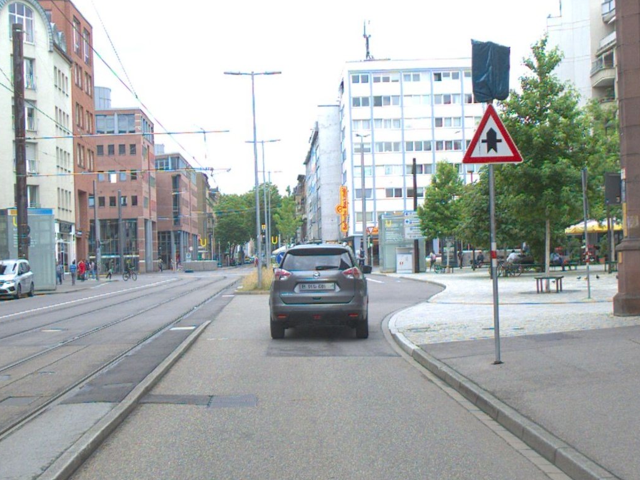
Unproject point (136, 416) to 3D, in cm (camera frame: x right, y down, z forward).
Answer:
(-177, 163, 959)

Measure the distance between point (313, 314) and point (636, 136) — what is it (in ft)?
22.3

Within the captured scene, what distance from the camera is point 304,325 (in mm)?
17659

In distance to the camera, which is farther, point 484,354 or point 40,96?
point 40,96

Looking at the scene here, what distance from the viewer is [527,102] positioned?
1260 inches

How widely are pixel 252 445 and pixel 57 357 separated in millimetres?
7827

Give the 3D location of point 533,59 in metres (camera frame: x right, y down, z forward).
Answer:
(6.96, -5.61, 32.75)

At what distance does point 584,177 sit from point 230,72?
15913 mm

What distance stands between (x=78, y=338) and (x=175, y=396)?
8685 millimetres

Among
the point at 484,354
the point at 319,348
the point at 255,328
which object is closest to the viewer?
the point at 484,354

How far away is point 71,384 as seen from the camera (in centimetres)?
1193

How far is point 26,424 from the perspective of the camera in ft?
29.3

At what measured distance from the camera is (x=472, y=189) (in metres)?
54.3

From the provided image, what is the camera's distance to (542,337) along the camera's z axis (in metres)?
15.2

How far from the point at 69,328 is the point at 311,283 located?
722cm

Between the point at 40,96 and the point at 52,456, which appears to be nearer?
the point at 52,456

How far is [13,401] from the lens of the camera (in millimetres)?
10623

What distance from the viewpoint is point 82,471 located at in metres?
7.11

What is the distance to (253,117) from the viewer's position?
4102cm

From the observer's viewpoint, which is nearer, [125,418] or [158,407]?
[125,418]

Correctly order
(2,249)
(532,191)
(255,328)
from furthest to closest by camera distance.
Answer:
(2,249) > (532,191) > (255,328)

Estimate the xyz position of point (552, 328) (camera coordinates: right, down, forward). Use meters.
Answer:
(3.88, 1.42, 16.73)

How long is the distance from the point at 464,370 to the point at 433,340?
4.09m
